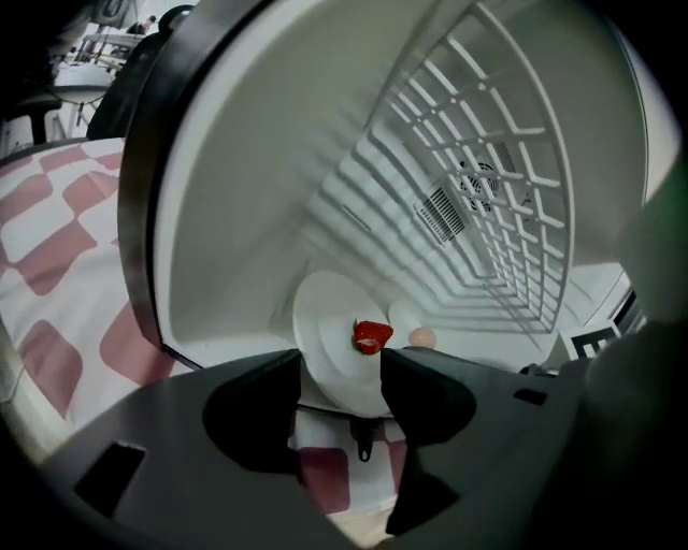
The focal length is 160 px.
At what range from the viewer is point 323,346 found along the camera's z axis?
135 millimetres

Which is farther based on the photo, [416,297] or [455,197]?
[416,297]

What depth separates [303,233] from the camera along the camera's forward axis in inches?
9.32

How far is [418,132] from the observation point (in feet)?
0.442

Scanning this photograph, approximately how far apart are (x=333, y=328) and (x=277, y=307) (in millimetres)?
60

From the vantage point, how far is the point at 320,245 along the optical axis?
9.87 inches

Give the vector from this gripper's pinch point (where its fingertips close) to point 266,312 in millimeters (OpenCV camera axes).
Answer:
(-66, -24, 3)

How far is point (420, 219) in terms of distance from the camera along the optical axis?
230 millimetres

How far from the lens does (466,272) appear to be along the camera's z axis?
0.282 metres

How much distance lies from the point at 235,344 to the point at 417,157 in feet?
0.908

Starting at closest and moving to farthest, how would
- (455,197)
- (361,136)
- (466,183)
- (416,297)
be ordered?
(466,183) → (361,136) → (455,197) → (416,297)

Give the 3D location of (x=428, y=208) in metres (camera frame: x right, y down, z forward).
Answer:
(0.129, -0.098, 0.221)

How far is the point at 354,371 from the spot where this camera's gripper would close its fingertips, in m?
0.048

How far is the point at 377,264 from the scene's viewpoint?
10.80 inches

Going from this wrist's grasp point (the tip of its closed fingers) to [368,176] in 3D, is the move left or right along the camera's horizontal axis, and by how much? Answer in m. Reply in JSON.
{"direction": "right", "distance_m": 0.025}

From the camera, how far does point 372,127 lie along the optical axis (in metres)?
0.158

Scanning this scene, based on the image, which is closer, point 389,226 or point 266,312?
point 266,312

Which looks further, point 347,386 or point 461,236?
point 461,236

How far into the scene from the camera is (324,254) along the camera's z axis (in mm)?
245

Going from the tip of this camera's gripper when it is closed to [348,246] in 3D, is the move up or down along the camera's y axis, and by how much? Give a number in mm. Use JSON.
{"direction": "up", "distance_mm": 96}

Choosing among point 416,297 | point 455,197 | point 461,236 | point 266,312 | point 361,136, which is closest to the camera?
point 266,312

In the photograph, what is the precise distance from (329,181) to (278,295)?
0.532 feet

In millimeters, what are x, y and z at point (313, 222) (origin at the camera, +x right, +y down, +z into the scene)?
(-45, -75, 231)

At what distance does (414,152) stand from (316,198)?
0.147 meters

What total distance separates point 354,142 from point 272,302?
204 millimetres

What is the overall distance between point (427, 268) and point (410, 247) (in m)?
0.059

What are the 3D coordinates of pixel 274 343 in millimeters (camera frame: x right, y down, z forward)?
(-49, 50, 104)
